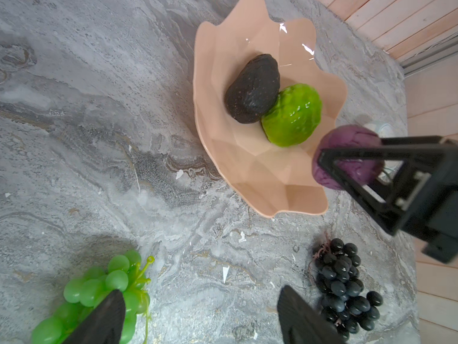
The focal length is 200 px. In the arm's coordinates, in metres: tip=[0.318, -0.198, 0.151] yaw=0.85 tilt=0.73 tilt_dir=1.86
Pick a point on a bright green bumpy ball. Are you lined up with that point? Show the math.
Bright green bumpy ball: pixel (291, 121)
Spot straight below the gripper: (143, 251)
Error right in the image ~ 0.164 m
Error up in the image ~ 0.143 m
Image right, in the arm's axes = (cos(yaw), sin(yaw)) = (cos(0.85), sin(0.85)) = (0.660, 0.751)
Image up, in the arm's axes = (-sin(yaw), cos(yaw)) = (-0.751, 0.660)
Move = error right * image right + error up * image up = 0.164 * (0.660, 0.751) + 0.143 * (-0.751, 0.660) = (0.001, 0.218) m
Target = tip + move = (0.318, -0.198) + (0.001, 0.218) = (0.319, 0.020) m
Distance to move = sqrt(0.001**2 + 0.218**2) = 0.218 m
Lined up (within 0.02 m)? 0.218 >= 0.02, so no
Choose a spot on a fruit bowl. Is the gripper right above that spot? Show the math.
Fruit bowl: pixel (265, 171)
Spot straight below the gripper: (143, 251)
Error right in the image ~ 0.160 m
Error up in the image ~ 0.092 m
Image right, in the arm's axes = (cos(yaw), sin(yaw)) = (cos(0.85), sin(0.85)) = (0.660, 0.751)
Image up, in the arm's axes = (-sin(yaw), cos(yaw)) = (-0.751, 0.660)
Move = error right * image right + error up * image up = 0.160 * (0.660, 0.751) + 0.092 * (-0.751, 0.660) = (0.037, 0.181) m
Target = tip + move = (0.318, -0.198) + (0.037, 0.181) = (0.355, -0.017) m
Distance to move = sqrt(0.037**2 + 0.181**2) = 0.185 m
Lined up (within 0.02 m)? 0.185 >= 0.02, so no
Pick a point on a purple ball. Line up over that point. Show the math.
Purple ball: pixel (347, 136)
Spot straight below the gripper: (143, 251)
Error right in the image ~ 0.158 m
Error up in the image ~ 0.102 m
Image right, in the arm's axes = (cos(yaw), sin(yaw)) = (cos(0.85), sin(0.85)) = (0.660, 0.751)
Image up, in the arm's axes = (-sin(yaw), cos(yaw)) = (-0.751, 0.660)
Move = error right * image right + error up * image up = 0.158 * (0.660, 0.751) + 0.102 * (-0.751, 0.660) = (0.028, 0.186) m
Target = tip + move = (0.318, -0.198) + (0.028, 0.186) = (0.346, -0.012) m
Distance to move = sqrt(0.028**2 + 0.186**2) = 0.188 m
Already lined up (within 0.02 m)? 0.188 >= 0.02, so no
